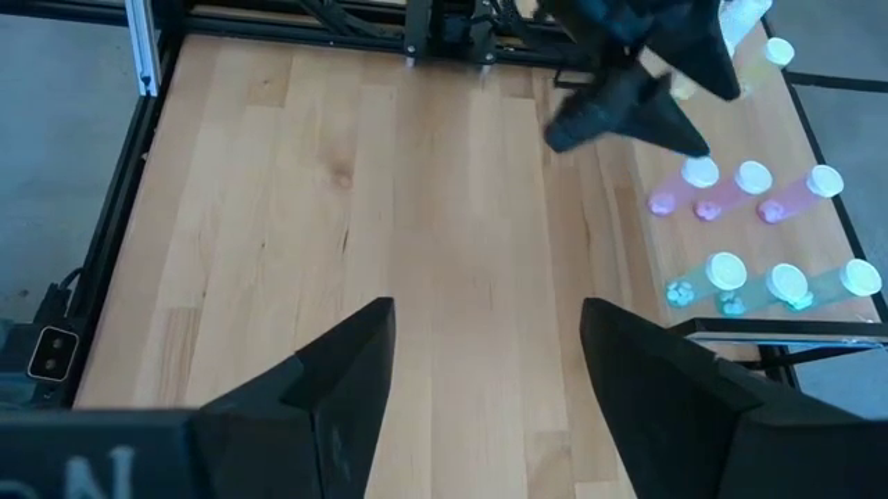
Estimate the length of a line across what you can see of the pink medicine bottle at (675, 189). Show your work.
Real span ≈ 6.5 cm
Endpoints: (649, 209), (713, 162)
Span in pixels = √((713 - 649)² + (209 - 162)²) = 79 px
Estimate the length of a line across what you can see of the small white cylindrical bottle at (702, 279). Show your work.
Real span ≈ 6.5 cm
Endpoints: (664, 293), (744, 265)
Span in pixels = √((744 - 664)² + (293 - 265)²) = 85 px
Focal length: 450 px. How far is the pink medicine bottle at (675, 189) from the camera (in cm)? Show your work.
Depth = focal length · real span / span in pixels = 450 · 6.5 / 79 = 37.0 cm
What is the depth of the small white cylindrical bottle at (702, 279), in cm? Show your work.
Depth = focal length · real span / span in pixels = 450 · 6.5 / 85 = 34.4 cm
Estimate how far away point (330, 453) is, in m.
0.069
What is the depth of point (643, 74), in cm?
25.5
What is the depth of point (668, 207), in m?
0.390
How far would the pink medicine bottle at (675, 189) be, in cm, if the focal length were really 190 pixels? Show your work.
Depth = focal length · real span / span in pixels = 190 · 6.5 / 79 = 15.6 cm
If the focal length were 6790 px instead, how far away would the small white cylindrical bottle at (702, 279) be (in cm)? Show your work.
Depth = focal length · real span / span in pixels = 6790 · 6.5 / 85 = 519.2 cm
